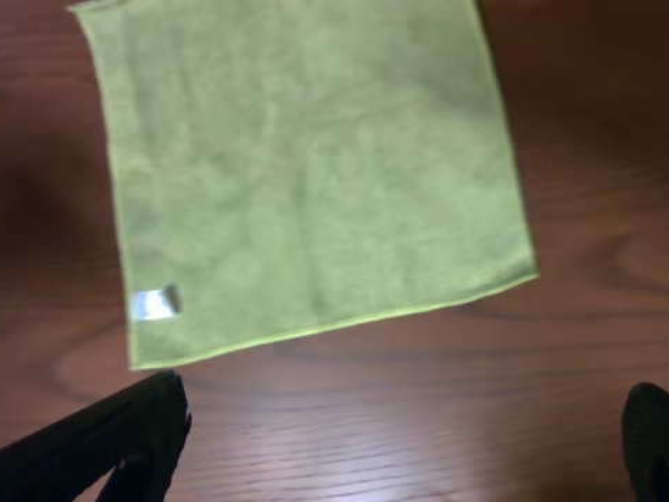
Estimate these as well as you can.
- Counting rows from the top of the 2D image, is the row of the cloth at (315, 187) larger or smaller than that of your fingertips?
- smaller
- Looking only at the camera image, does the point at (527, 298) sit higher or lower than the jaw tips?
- higher
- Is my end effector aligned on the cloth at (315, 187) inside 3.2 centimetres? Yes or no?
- no
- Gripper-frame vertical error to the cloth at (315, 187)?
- down: 2.7 centimetres
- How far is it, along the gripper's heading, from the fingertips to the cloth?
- 25.2 centimetres
